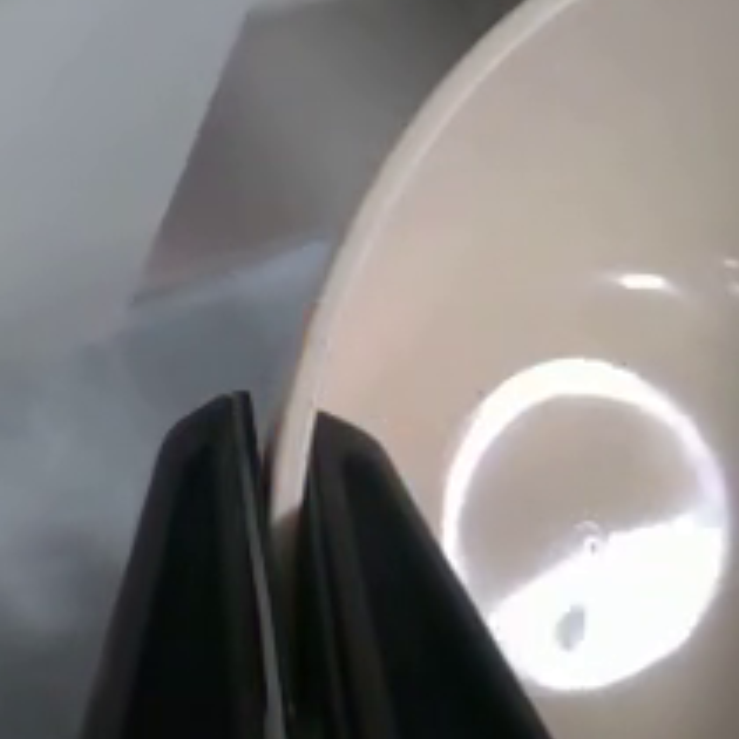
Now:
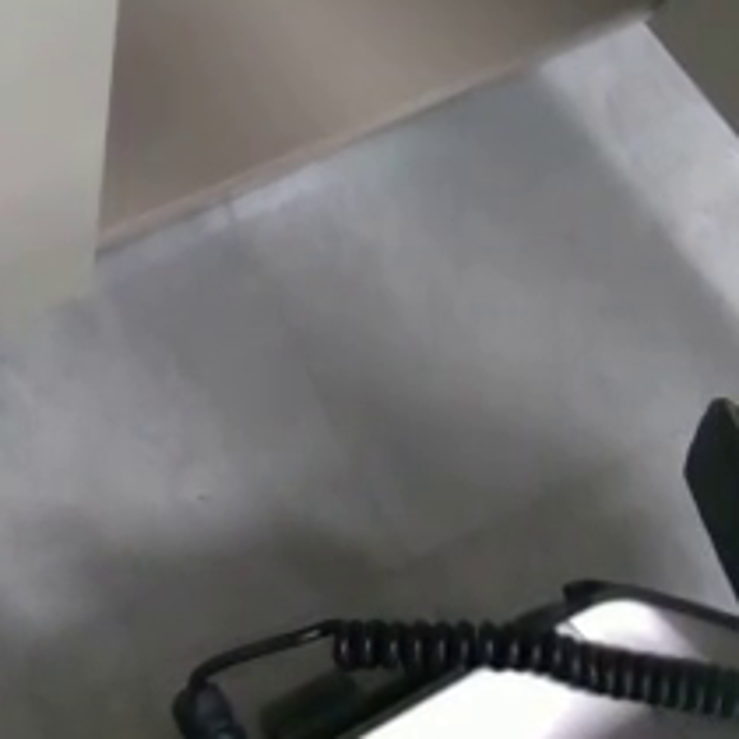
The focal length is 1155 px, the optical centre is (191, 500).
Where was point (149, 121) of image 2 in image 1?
[179, 197]
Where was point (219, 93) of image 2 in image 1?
[239, 179]
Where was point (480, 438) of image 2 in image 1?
hidden
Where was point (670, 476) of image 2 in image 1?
hidden
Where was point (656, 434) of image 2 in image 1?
hidden
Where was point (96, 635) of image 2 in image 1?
[88, 644]
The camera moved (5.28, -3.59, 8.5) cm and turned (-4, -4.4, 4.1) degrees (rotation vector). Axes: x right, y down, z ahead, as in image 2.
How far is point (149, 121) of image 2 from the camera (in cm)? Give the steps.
Match in image 1: (179, 197)
Lens distortion: small
With the camera's turn undone = (179, 197) rotated by (4, 4.4, -4.1) degrees = (243, 107)
Parallax in x = 243 − 149 = 94 px
Pixels from centre = 243 − 191 = 52 px
Depth = (focal length × move right − pixels from centre × move ahead) ÷ parallax = (1155 × 5.28 − 52 × 8.5) ÷ 94 = (6098.4 − 442) ÷ 94 = 5656.4 ÷ 94 = 60.2 cm
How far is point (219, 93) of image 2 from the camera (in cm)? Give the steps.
Match in image 1: (239, 179)
Lens distortion: small
With the camera's turn undone = (239, 179) rotated by (4, 4.4, -4.1) degrees = (304, 82)
Parallax in x = 304 − 219 = 85 px
Pixels from centre = 304 − 191 = 113 px
Depth = (focal length × move right − pixels from centre × move ahead) ÷ parallax = (1155 × 5.28 − 113 × 8.5) ÷ 85 = (6098.4 − 960.5) ÷ 85 = 5137.9 ÷ 85 = 60.4 cm
